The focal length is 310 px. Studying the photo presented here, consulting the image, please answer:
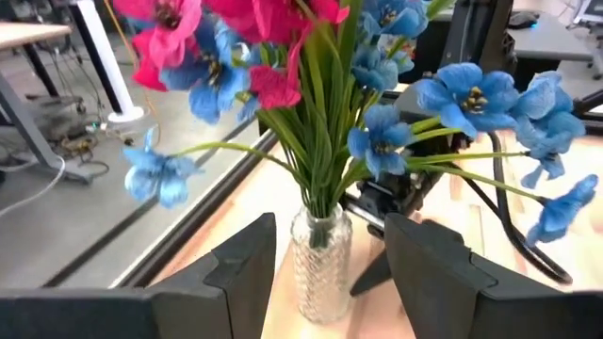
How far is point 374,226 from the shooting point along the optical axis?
1.084 ft

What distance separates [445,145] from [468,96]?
204 millimetres

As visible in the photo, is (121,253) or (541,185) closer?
(541,185)

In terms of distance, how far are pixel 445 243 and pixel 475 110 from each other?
0.059 metres

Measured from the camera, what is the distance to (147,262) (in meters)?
0.359

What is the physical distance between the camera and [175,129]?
246.2cm

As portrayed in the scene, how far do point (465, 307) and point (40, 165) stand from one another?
2743 mm

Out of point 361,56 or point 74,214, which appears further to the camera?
point 74,214

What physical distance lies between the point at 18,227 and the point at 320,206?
2.124 meters

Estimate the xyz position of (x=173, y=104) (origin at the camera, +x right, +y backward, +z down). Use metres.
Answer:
(-1.218, -2.842, -0.631)

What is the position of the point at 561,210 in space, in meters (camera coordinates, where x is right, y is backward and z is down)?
(0.105, -0.124, 0.016)

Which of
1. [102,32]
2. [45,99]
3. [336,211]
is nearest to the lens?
[336,211]

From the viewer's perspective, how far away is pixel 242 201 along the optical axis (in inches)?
18.48

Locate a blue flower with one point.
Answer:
[154, 174]

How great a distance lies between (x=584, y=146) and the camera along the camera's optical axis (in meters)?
0.544

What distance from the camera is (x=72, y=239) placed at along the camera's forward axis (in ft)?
5.084

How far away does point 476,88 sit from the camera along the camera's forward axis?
0.112 m

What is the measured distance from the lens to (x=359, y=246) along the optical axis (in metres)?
0.387
